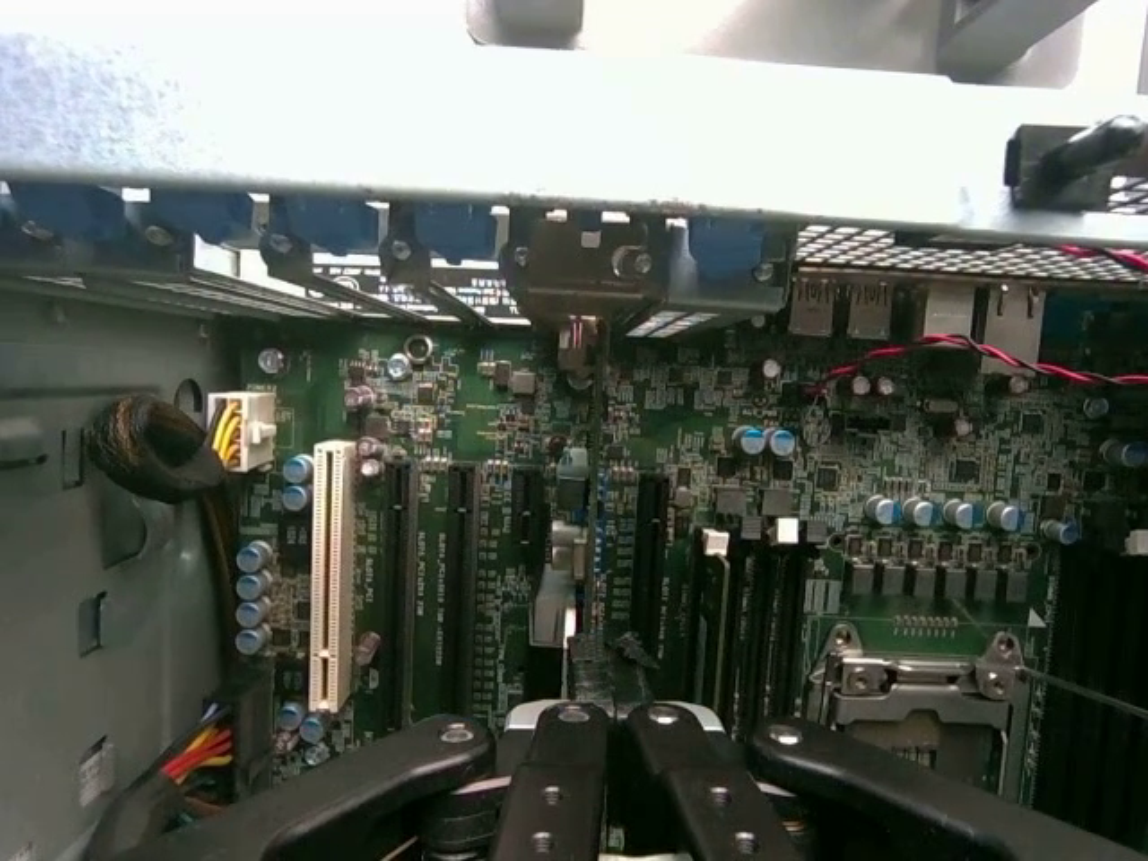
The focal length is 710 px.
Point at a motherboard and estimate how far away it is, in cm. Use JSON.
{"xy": [782, 533], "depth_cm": 21.5}
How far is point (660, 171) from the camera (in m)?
0.078
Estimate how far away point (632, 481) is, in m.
0.232
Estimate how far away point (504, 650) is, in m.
0.236
